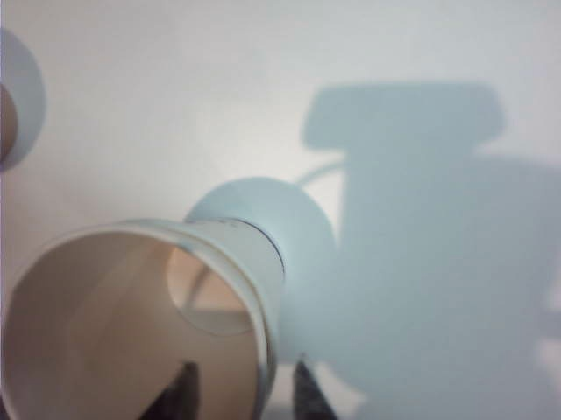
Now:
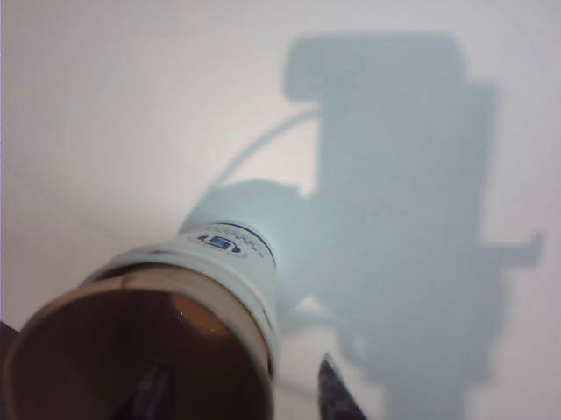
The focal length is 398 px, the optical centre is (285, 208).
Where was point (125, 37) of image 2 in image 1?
[145, 36]
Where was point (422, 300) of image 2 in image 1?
[452, 356]
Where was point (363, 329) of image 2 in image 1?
[379, 384]
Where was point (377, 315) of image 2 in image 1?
[397, 369]
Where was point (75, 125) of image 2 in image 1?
[82, 125]
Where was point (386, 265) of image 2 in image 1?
[411, 310]
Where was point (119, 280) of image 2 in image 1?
moved
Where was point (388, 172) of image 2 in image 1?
[421, 202]
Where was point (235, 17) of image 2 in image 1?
[262, 22]
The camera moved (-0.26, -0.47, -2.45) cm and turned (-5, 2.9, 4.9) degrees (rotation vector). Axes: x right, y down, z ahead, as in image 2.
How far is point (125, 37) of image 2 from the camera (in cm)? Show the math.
Match in image 1: (145, 36)
Lens distortion: small
Corrected for the turn = (145, 36) rotated by (5, -2.9, -4.9) degrees = (99, 3)
Shift in y = 3 − 37 = -34 px
Pixels from centre = 3 − 208 = -205 px
Depth = (focal length × move down − pixels from centre × move ahead) / shift = (398 × (-0.47) − (-205) × (-2.45)) / (-34) = (-187.06 − 502.25) / (-34) = -689.31 / (-34) = 20.3 cm
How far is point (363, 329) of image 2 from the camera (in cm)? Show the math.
Match in image 1: (379, 384)
Lens distortion: small
Corrected for the turn = (379, 384) rotated by (5, -2.9, -4.9) degrees = (368, 335)
Shift in y = 335 − 329 = 6 px, too small to triangulate
Depth ≈ 22.5 cm
